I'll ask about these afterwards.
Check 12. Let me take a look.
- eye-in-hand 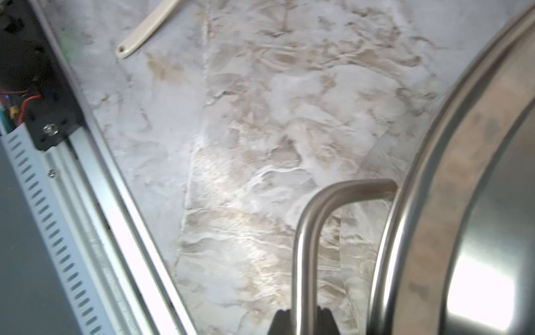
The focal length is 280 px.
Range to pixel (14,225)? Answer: Pixel (14,225) sits 15.7 inches from the camera.
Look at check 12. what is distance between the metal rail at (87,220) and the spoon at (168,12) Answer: From the metal rail at (87,220) to the spoon at (168,12) it is 9.9 inches.
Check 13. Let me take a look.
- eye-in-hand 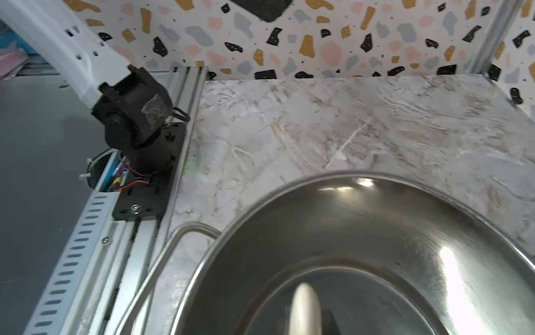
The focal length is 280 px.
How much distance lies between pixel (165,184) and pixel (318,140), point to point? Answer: The real-world distance between pixel (165,184) and pixel (318,140) is approximately 10.7 inches.
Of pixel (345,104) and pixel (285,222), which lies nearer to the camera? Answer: Comparing pixel (345,104) and pixel (285,222), the smaller distance from the camera belongs to pixel (285,222).
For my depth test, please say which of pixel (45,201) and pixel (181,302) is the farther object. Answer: In this photo, of pixel (45,201) and pixel (181,302), the more distant one is pixel (45,201).
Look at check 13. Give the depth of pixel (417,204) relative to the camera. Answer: From where the picture was taken, pixel (417,204) is about 9.2 inches away.
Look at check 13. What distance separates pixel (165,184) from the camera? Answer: Judging by eye, pixel (165,184) is 18.1 inches from the camera.
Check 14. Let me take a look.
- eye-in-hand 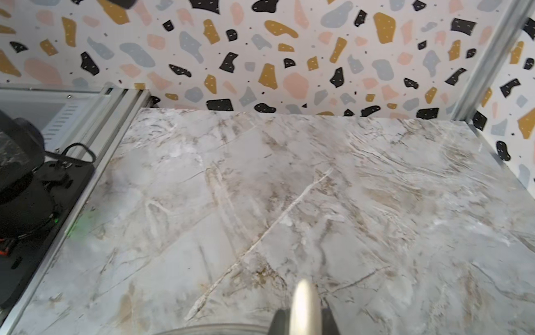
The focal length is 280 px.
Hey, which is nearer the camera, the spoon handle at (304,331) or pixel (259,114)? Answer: Of the spoon handle at (304,331) and pixel (259,114), the camera is closer to the spoon handle at (304,331).
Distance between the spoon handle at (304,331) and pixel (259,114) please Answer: Straight-line distance, the spoon handle at (304,331) to pixel (259,114): 20.4 inches.
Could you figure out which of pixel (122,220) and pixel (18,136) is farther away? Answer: Between pixel (122,220) and pixel (18,136), the more distant from the lens is pixel (122,220).
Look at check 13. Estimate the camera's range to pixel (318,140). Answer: Looking through the camera, pixel (318,140) is about 20.3 inches away.
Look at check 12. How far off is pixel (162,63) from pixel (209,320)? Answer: The distance of pixel (209,320) from pixel (162,63) is about 11.0 inches.
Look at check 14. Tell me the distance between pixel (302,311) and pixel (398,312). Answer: The distance of pixel (302,311) from pixel (398,312) is about 11.8 inches.
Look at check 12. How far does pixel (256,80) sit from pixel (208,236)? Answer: Pixel (256,80) lies at a distance from pixel (208,236) of about 6.7 inches.
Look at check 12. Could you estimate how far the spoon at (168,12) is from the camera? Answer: Relative to the camera, the spoon at (168,12) sits at a depth of 13.4 inches.
